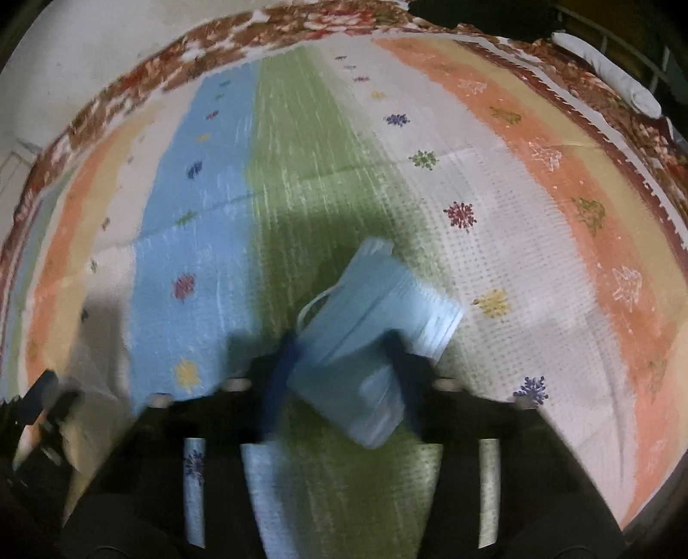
quick q: the rug at (537,240) under 3 in from the cam? Yes or no?
Answer: No.
How far away from the viewer does the light blue face mask at (374,326) sit? Answer in inches. Reply in plain English.
Answer: 4.7 in, roughly.
Report the depth value at pixel (415,410). Answer in inches. Reply in plain English.
Answer: Maybe 2.6 in.
Which is nearer in depth, pixel (272,206) or pixel (471,93)? Reply in plain English.
Answer: Should be pixel (272,206).
I'd like to know which is nearer the camera: pixel (423,367) or pixel (386,133). Reply in plain English.
Answer: Pixel (423,367).
Camera-to-pixel (403,131) range? Answer in inches. Reply in plain English.
Answer: About 7.9 in from the camera.
depth from camera for pixel (386,426)
Answer in inches. Reply in plain English.
Answer: Looks like 4.3 in.
What distance separates pixel (403,131) from the rug at (537,240)? Answer in inches. Reply in plain English.
Answer: Looks like 5.5 in.
